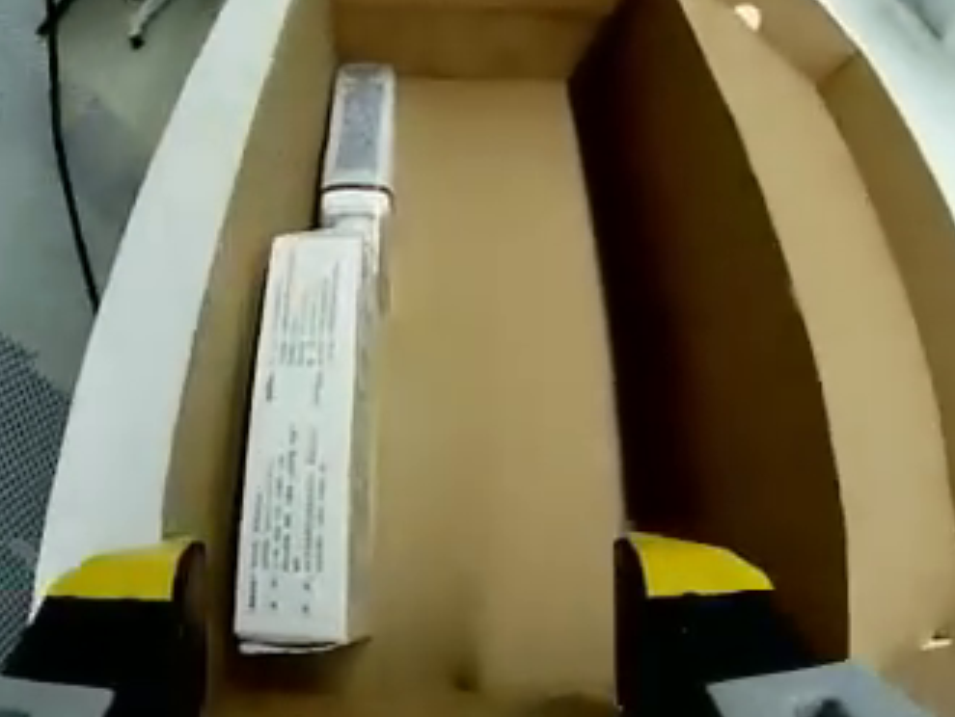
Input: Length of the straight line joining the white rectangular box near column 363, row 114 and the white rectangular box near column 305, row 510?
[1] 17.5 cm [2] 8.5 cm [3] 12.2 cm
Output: [1]
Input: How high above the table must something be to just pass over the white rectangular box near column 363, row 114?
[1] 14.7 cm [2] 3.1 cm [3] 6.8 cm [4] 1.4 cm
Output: [2]
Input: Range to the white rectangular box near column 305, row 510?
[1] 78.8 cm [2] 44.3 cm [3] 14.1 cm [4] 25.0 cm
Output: [3]
